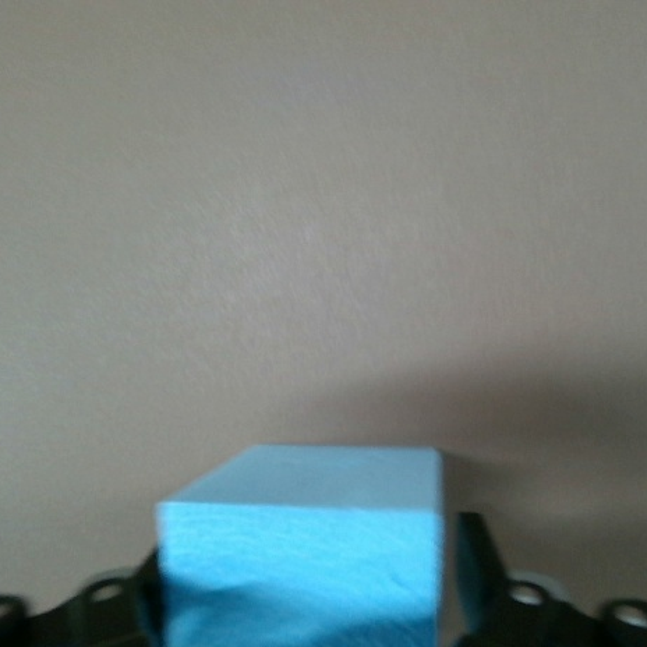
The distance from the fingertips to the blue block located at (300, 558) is 5 cm.
